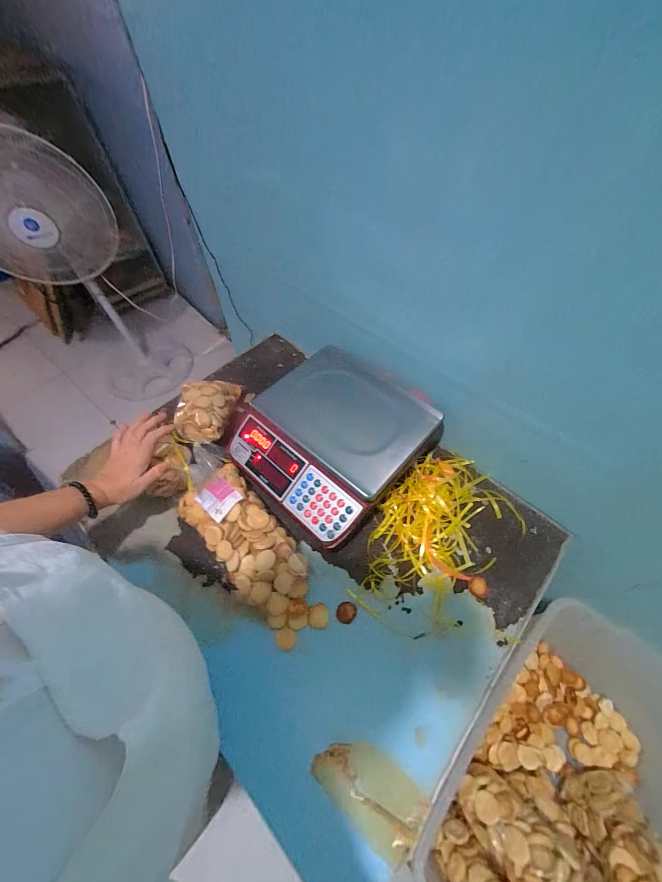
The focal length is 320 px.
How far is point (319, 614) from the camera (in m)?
0.489
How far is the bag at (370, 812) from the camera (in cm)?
39.2
